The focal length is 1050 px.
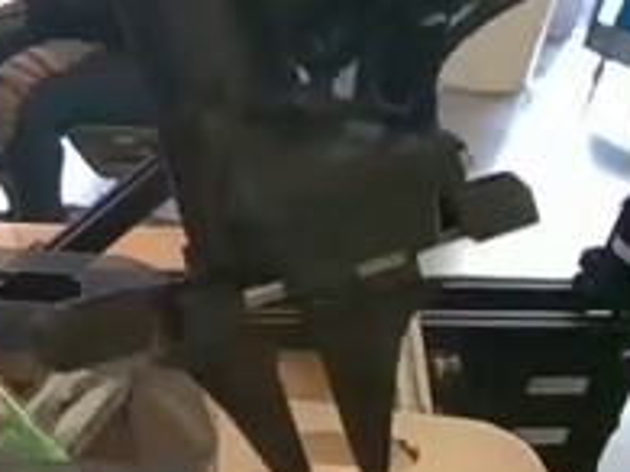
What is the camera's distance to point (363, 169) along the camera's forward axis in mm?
327

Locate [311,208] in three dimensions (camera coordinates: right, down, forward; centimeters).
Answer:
(-0.2, -0.8, 33.5)

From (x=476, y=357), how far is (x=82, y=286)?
28.5cm

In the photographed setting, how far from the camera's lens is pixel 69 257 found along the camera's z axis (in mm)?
592

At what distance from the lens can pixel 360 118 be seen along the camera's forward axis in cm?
34.8

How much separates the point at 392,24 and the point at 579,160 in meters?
3.761

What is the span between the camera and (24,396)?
20.51 inches

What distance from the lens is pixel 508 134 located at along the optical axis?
4161 millimetres

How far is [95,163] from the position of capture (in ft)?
7.018

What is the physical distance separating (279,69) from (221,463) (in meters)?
0.176

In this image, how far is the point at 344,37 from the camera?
351 mm

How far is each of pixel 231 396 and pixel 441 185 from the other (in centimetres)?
10.1

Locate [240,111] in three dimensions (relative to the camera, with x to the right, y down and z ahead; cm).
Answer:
(-2.5, -4.0, 35.0)

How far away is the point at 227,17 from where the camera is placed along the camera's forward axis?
0.352 m

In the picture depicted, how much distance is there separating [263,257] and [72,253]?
278mm

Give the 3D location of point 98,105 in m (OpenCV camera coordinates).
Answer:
(-0.421, -0.257, 2.037)

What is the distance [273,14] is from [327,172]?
58 millimetres

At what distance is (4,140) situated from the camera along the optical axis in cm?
196.8
